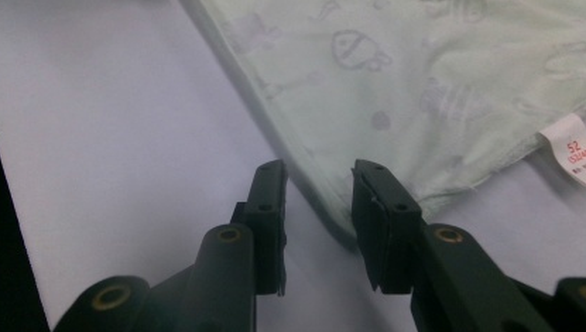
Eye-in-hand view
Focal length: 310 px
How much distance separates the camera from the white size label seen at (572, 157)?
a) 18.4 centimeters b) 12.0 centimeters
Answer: b
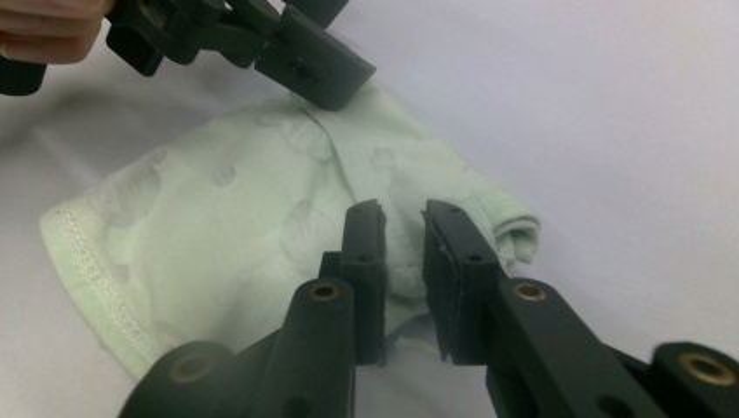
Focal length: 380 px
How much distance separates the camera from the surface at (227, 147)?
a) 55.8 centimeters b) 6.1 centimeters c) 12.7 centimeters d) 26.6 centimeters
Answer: c
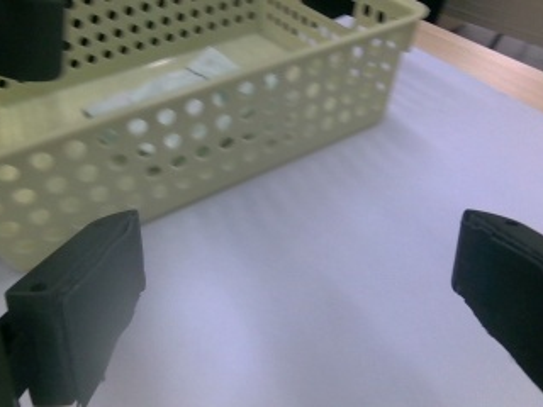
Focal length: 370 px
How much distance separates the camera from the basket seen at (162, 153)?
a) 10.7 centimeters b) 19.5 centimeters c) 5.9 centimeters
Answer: b
